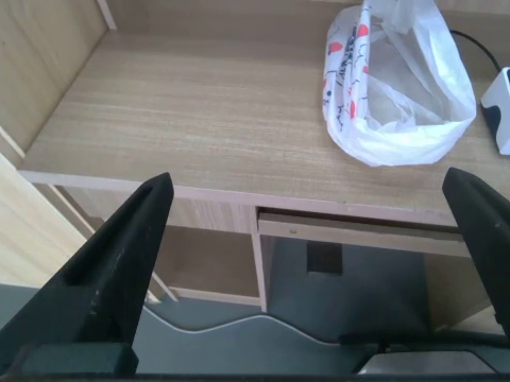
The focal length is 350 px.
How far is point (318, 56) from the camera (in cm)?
59.9
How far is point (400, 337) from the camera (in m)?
1.023
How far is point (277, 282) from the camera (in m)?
1.117
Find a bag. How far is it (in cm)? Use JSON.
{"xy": [400, 106], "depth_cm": 52.6}
